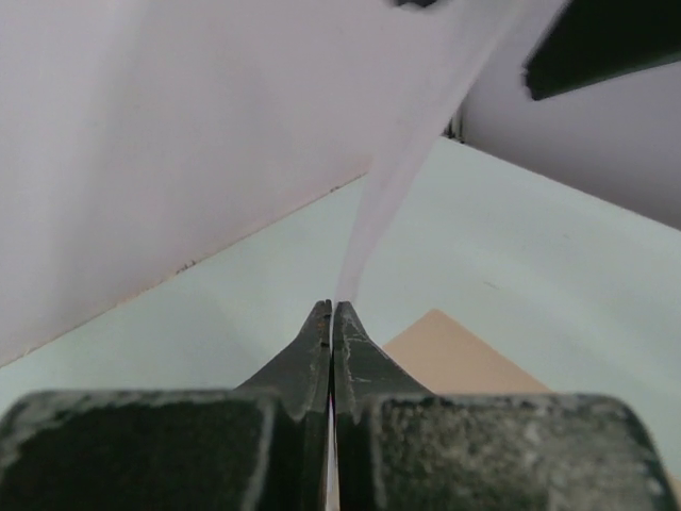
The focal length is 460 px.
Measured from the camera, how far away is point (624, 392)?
1.420ft

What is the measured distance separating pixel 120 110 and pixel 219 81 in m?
0.124

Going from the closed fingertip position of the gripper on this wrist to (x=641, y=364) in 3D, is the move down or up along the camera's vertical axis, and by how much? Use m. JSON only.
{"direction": "down", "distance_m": 0.089}

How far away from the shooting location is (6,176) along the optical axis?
0.475 metres

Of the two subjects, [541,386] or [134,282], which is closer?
[541,386]

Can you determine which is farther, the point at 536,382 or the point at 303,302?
the point at 303,302

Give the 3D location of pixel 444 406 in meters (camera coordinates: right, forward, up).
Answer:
(0.008, 0.034, -0.011)

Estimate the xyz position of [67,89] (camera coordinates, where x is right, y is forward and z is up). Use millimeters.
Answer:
(-285, 474, 173)

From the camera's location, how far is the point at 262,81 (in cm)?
60.4

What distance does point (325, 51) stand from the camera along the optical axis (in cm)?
64.3

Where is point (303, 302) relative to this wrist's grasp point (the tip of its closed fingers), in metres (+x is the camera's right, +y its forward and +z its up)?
(-0.044, 0.426, -0.040)

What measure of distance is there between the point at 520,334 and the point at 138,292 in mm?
494

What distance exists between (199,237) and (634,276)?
56.4cm

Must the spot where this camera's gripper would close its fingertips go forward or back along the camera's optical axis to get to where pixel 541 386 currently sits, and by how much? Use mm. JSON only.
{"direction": "forward", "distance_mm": 299}

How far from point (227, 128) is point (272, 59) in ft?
0.357

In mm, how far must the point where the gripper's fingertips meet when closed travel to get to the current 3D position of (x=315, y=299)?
430

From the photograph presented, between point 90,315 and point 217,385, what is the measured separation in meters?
0.235

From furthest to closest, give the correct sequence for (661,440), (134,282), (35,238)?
(134,282)
(35,238)
(661,440)

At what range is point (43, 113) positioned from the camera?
18.46 inches

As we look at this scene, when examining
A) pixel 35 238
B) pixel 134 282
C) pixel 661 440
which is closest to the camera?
pixel 661 440

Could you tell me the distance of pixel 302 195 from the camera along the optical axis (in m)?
0.735

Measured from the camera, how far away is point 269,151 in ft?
2.166

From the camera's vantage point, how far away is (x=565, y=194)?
0.678 m

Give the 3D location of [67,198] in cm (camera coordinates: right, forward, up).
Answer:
(-31.3, 52.1, 6.5)

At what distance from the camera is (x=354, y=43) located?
2.190 feet

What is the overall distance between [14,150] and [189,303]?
257mm

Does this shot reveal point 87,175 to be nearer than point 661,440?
No
